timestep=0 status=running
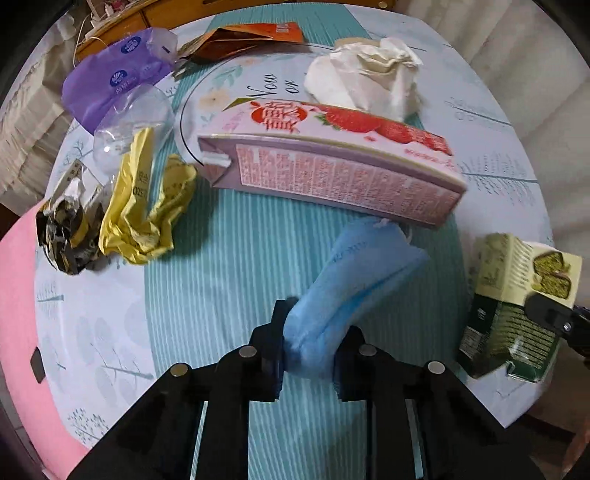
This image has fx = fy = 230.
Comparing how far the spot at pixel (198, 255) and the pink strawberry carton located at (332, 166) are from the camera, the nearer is the pink strawberry carton located at (332, 166).
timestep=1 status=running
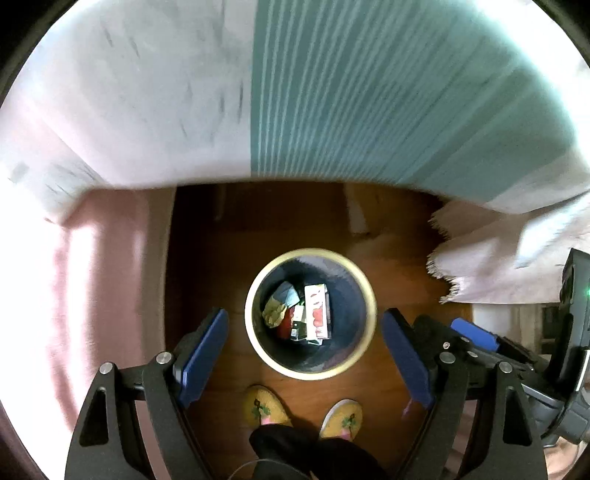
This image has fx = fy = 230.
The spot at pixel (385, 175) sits 6.9 inches from the camera.
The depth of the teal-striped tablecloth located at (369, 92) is 3.6 inches.
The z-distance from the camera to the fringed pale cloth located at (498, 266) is 15.8 inches.
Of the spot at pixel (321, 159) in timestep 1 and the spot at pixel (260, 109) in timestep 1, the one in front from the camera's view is the spot at pixel (260, 109) in timestep 1.
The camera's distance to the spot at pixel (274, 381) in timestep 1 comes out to 22.1 inches.
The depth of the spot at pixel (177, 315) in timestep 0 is 4.9 inches.
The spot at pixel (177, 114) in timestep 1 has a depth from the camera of 3.8 inches.
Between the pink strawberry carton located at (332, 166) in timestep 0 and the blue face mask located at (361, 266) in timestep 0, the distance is 1.8 inches.
